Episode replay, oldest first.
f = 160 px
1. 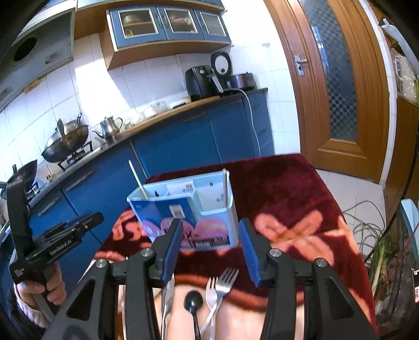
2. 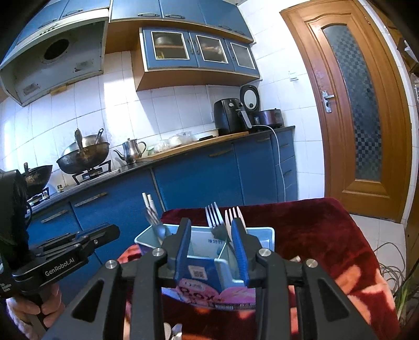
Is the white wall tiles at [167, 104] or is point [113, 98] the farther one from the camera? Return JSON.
{"answer": "white wall tiles at [167, 104]"}
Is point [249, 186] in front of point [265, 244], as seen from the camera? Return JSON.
{"answer": false}
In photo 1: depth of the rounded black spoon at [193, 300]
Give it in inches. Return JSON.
{"answer_in": 7.2}
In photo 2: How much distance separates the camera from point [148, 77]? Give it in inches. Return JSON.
{"answer_in": 32.0}
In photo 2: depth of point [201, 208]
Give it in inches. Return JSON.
{"answer_in": 21.3}
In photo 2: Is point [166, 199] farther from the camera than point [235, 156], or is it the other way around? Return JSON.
{"answer": "point [235, 156]"}
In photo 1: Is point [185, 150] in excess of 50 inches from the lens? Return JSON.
{"answer": false}
